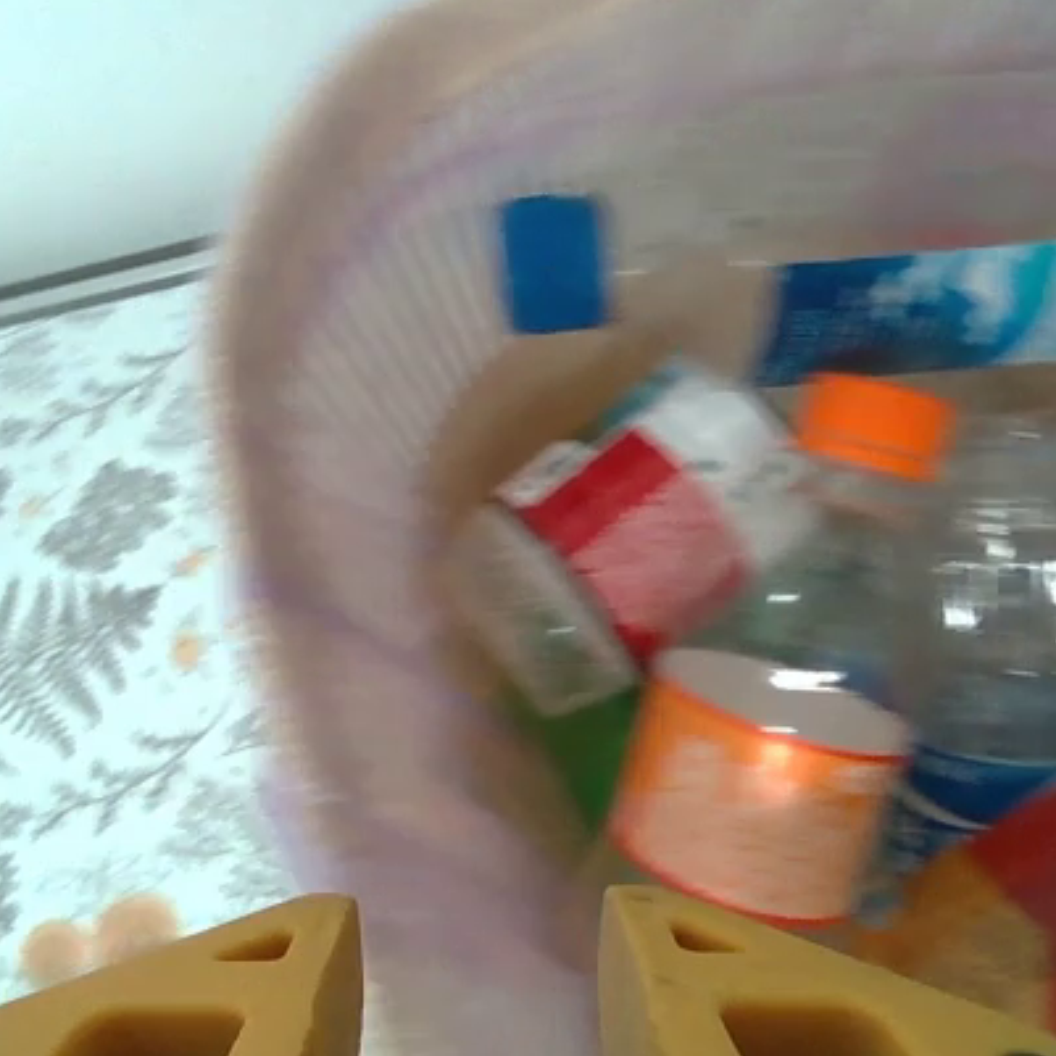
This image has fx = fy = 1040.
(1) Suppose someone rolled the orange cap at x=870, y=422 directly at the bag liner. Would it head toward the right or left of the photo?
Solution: left
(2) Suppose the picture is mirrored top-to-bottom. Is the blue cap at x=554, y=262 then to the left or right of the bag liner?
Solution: right
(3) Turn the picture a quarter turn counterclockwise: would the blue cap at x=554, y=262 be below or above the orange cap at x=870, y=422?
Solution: below
